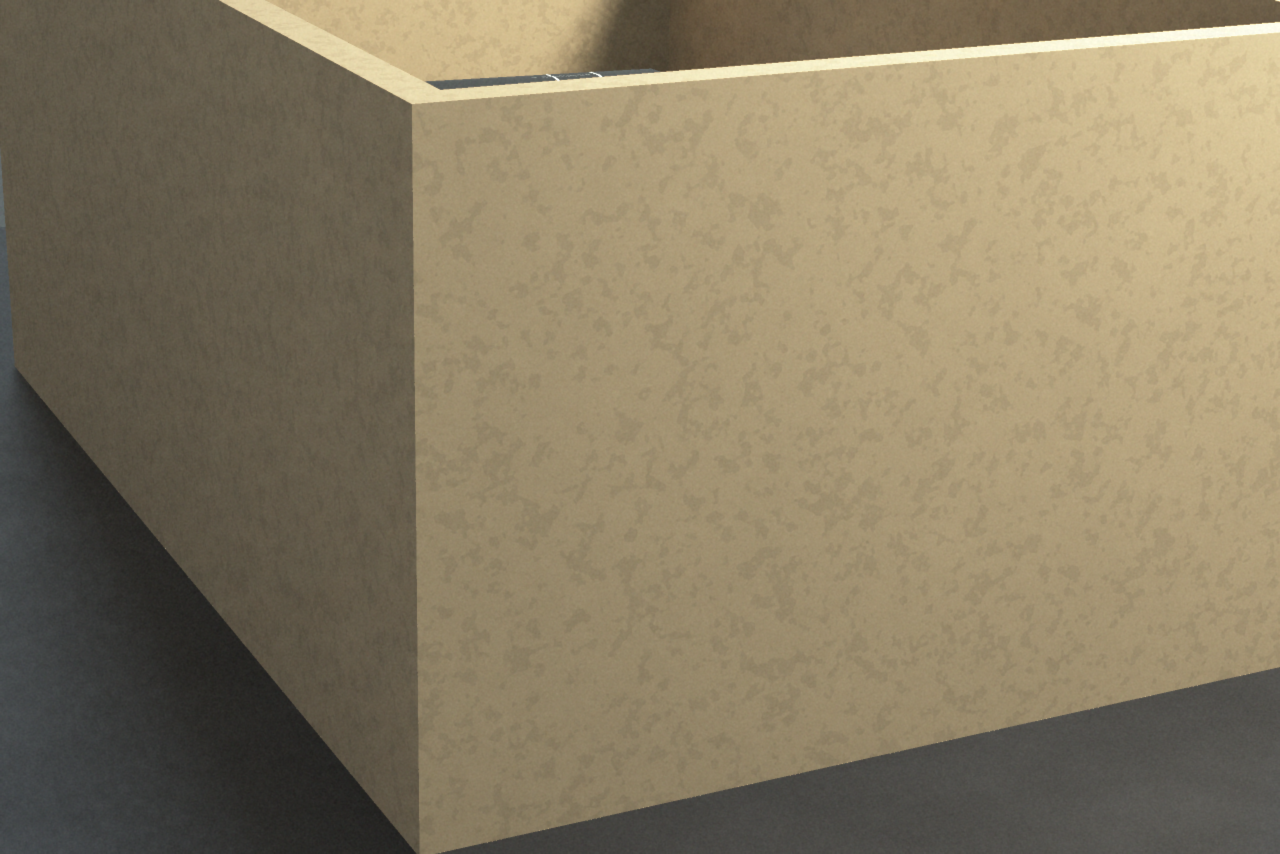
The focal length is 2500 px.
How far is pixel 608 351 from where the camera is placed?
0.537 meters

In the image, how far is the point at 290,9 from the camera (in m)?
0.869

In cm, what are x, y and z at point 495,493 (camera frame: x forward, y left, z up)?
(53.6, 3.1, -1.4)

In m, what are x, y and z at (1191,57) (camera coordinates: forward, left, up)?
(0.584, -0.129, 0.086)

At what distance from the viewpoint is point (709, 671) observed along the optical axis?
57.6 centimetres

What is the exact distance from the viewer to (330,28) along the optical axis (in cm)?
87.8

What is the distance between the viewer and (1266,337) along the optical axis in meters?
0.622

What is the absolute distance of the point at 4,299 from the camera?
3.117 feet

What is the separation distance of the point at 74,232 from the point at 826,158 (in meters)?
0.309

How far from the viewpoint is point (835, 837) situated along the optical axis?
568 millimetres

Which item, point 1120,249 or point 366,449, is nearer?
point 366,449

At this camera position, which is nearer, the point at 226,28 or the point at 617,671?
the point at 617,671

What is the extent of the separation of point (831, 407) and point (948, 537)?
0.051 meters

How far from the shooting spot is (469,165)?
1.669ft

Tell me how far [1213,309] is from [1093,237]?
0.044m

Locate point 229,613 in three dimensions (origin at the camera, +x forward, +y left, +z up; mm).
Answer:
(669, 110, -50)

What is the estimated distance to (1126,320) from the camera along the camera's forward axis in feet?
1.967

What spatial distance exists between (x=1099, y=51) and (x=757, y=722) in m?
0.174

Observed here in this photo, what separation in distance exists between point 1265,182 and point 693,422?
16.0cm
